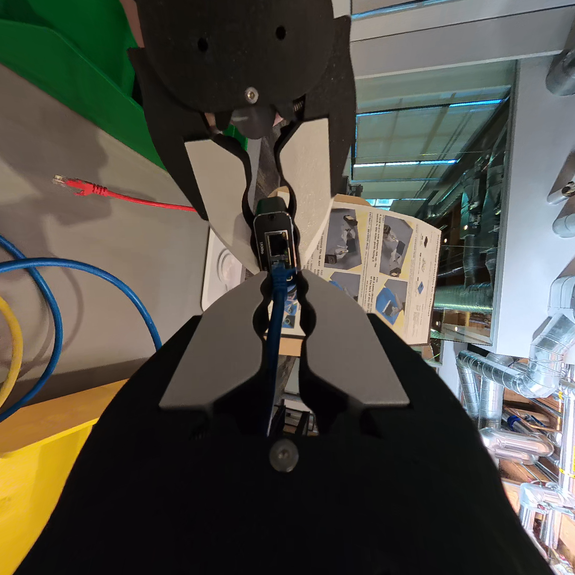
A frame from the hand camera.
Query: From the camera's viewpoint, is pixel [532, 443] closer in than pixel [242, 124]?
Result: no
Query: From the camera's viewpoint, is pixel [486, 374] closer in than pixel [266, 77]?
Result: no
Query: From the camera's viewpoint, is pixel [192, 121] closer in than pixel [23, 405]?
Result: yes
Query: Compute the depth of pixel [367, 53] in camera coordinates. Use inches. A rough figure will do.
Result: It's 104 inches away.
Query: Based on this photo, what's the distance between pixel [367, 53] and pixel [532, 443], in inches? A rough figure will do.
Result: 174 inches or so.
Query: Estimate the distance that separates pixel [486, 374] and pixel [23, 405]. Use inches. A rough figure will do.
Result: approx 137 inches
